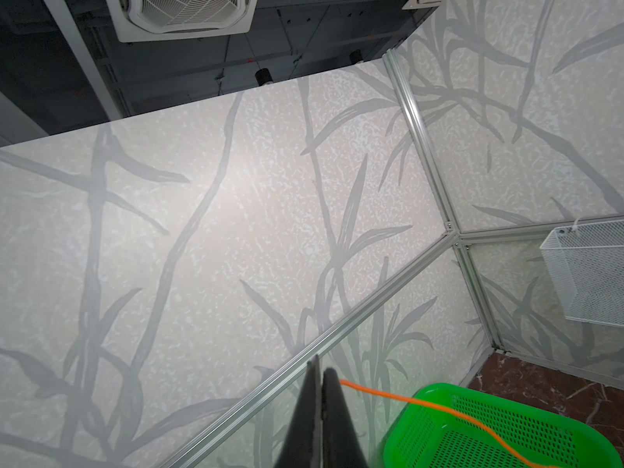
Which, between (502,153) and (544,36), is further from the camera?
(502,153)

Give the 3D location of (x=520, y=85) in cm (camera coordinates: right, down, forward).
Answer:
(46.7, -31.0, 56.4)

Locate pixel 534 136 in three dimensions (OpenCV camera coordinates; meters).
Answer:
(0.513, -0.209, 0.580)

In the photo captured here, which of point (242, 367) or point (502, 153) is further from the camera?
point (502, 153)

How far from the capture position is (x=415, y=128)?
0.786 m

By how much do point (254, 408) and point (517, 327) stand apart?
2.682 ft

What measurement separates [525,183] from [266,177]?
636 millimetres

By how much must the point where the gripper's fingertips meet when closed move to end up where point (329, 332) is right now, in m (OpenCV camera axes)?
(0.039, 0.163, 0.515)

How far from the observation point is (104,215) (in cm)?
46.5

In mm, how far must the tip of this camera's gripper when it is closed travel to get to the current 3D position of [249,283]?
495

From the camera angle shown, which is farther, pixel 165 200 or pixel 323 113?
pixel 323 113

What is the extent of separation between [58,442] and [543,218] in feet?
3.440

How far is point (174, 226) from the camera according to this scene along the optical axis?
1.678ft

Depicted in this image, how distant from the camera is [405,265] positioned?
758 mm

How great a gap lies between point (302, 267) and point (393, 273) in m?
0.280

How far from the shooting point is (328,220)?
0.661 m

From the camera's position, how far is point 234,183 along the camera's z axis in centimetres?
56.2

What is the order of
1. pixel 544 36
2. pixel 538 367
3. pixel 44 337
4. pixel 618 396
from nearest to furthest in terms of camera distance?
1. pixel 44 337
2. pixel 544 36
3. pixel 618 396
4. pixel 538 367

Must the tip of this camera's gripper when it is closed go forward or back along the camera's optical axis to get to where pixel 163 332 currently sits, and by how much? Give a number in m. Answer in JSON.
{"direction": "forward", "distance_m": 0.401}

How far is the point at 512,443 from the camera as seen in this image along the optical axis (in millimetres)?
571

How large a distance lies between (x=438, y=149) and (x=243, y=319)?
70.2 cm

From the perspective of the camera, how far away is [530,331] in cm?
77.5

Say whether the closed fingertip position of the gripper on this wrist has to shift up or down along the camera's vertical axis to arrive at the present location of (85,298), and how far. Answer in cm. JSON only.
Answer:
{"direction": "down", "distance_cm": 4.9}

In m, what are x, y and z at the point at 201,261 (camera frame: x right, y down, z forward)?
(-0.217, 0.050, 0.530)

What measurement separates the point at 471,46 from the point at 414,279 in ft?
1.878

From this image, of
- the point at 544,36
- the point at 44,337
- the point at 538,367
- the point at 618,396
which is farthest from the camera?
the point at 538,367

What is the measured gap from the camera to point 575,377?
0.640m
